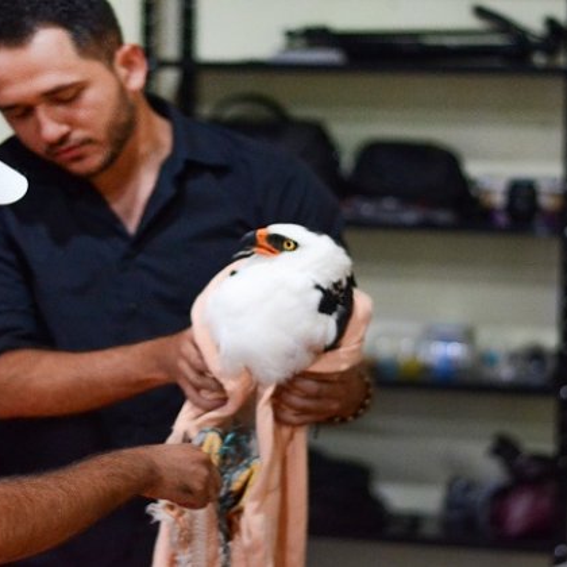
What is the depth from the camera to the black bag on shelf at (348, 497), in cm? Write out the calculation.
Edge pixels: (314, 447), (314, 536)
True size parallel to the image plane ≈ 23.3 cm
Size in the image = 536 − 447 = 89 px
Focal length ≈ 1410 px
Distance from the camera = focal length × true size / size in the image = 1410 × 23.3 / 89 = 369.1 cm
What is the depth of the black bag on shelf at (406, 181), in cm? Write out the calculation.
Edge pixels: (348, 183), (481, 213)
True size parallel to the image plane ≈ 35.9 cm
Size in the image = √((481 − 348)² + (213 − 183)²) = 136 px
Distance from the camera = focal length × true size / size in the image = 1410 × 35.9 / 136 = 372.2 cm
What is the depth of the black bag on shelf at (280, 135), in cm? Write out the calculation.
Edge pixels: (210, 111), (345, 190)
True size parallel to the image plane ≈ 41.2 cm
Size in the image = √((345 − 210)² + (190 − 111)²) = 156 px
Distance from the camera = focal length × true size / size in the image = 1410 × 41.2 / 156 = 372.4 cm
